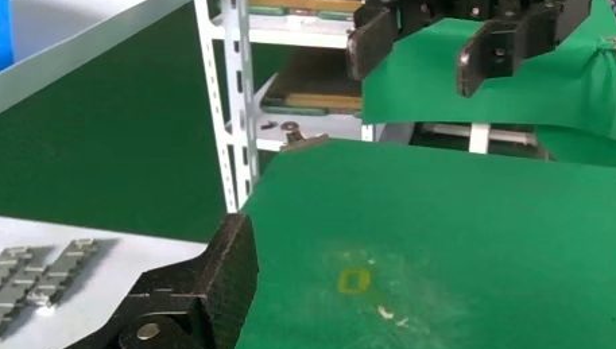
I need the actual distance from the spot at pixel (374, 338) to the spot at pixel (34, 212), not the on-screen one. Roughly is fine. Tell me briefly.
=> It's about 72 inches.
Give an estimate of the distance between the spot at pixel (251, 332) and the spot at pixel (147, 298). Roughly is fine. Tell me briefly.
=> My estimate is 17 inches.
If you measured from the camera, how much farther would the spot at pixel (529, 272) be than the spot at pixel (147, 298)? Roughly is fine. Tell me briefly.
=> Looks like 18 inches.
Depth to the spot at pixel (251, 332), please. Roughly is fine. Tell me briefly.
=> I'd estimate 21 inches.
